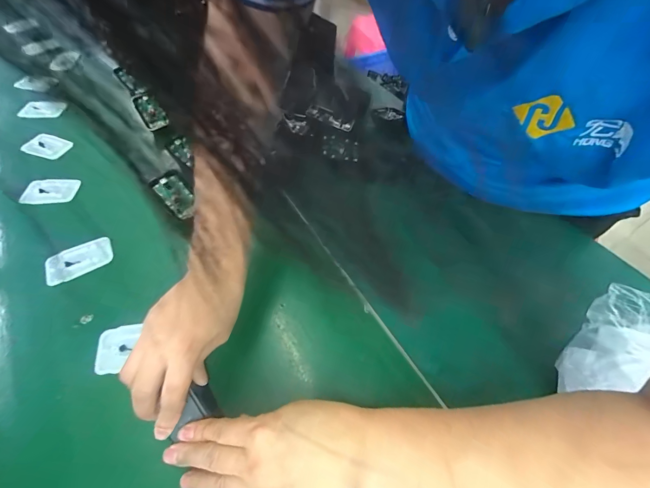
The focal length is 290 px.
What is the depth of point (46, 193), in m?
0.40
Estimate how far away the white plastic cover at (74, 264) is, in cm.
34.1
